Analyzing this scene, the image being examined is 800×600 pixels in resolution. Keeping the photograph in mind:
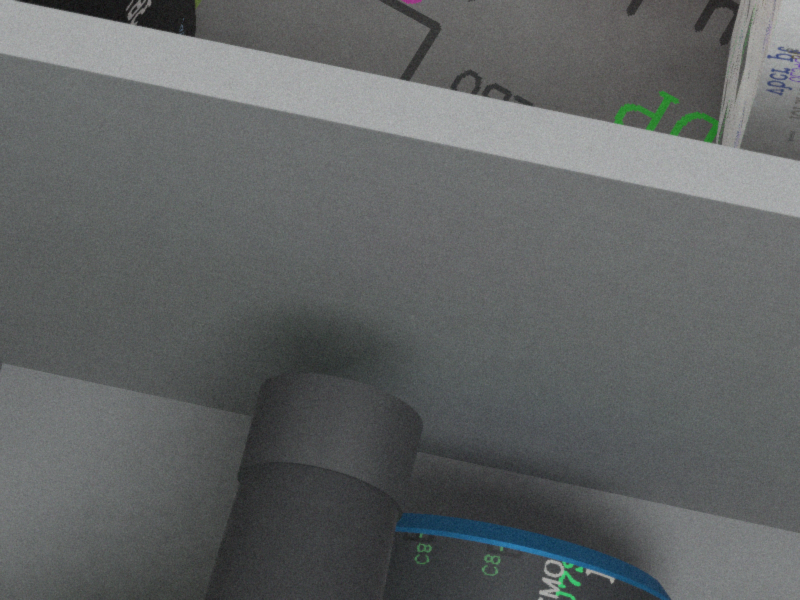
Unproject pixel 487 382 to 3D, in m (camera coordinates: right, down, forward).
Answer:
(0.017, 0.016, 0.606)

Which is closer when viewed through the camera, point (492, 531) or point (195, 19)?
point (492, 531)

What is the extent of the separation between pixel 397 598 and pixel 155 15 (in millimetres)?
141

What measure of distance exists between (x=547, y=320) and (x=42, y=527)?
169 millimetres

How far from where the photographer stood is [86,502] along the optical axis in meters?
0.68

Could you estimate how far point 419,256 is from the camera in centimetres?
53.1

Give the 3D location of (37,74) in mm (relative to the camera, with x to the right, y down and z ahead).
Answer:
(-57, -36, 481)

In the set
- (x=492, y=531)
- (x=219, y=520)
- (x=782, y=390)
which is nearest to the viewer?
(x=782, y=390)

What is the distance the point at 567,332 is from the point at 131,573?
0.16 m

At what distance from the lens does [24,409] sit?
68.3cm

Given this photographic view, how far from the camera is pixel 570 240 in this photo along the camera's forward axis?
0.50 metres

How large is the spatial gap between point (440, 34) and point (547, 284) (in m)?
0.19

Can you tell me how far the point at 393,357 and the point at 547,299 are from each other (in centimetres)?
7.0

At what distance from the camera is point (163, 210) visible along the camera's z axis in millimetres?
539

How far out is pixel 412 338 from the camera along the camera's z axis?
1.922ft

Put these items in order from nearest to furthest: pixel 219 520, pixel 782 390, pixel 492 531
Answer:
1. pixel 782 390
2. pixel 492 531
3. pixel 219 520

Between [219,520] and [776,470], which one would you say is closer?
[776,470]

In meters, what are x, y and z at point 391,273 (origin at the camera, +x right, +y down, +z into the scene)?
(-0.002, -0.005, 0.545)

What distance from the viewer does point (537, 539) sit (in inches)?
23.66

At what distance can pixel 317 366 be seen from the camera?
624 millimetres

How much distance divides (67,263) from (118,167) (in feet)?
0.24

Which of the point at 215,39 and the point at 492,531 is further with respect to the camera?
the point at 215,39

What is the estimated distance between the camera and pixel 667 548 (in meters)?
0.67
